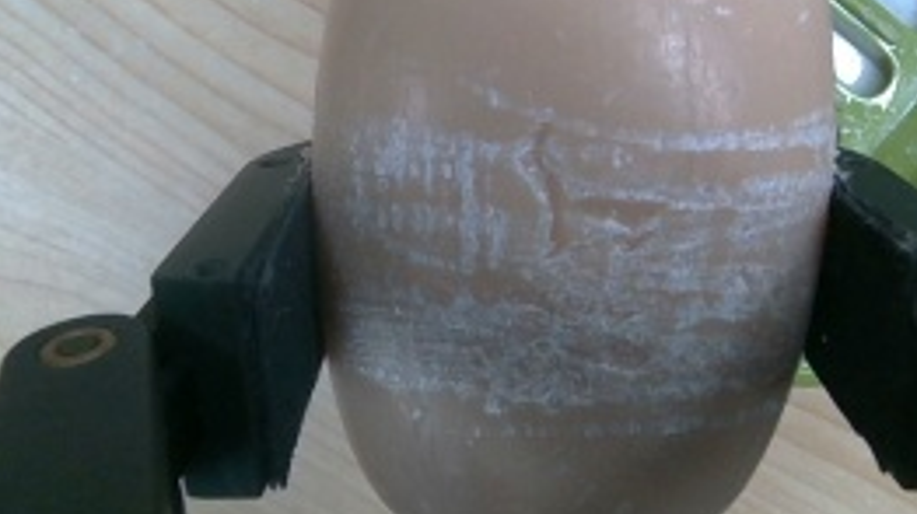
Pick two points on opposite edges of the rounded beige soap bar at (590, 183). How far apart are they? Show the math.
Physical span ≈ 5.4 cm
Edges: (316, 183), (831, 183)
Span in pixels = 831 - 316 = 515 px
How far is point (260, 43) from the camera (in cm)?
16.6
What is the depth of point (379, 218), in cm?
7.5
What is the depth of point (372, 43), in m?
0.071
